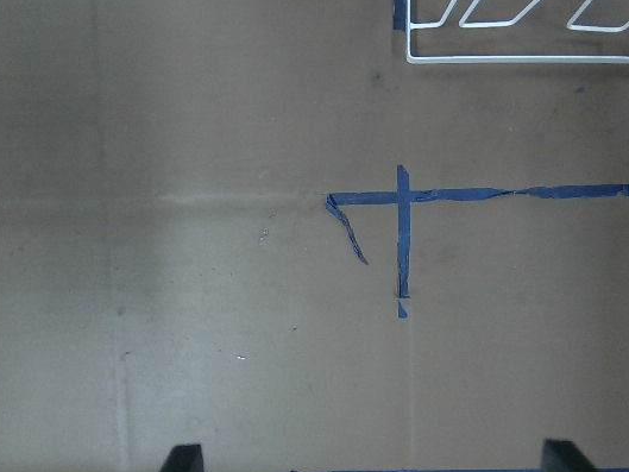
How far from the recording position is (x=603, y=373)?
1.486 ft

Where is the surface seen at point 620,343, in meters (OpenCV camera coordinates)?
(0.254, 0.089, 0.451)

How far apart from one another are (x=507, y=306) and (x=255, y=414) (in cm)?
23.3

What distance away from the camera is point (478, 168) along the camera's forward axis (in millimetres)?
453

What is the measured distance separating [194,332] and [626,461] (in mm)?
383

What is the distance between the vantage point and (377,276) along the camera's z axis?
46.2cm

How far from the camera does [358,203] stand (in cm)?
46.1

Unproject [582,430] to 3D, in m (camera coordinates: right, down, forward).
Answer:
(0.226, 0.165, 0.456)

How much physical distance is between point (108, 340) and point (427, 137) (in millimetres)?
321

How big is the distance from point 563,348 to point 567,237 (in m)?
0.094

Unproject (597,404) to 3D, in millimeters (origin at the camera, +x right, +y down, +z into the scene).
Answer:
(238, 142, 454)

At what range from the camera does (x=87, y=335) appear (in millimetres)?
481

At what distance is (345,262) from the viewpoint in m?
0.464

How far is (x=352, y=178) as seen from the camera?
460mm

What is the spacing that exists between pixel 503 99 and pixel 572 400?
25.7cm

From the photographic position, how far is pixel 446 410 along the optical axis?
463 millimetres

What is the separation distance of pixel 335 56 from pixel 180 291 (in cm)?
23.6

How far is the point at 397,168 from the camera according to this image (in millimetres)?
458
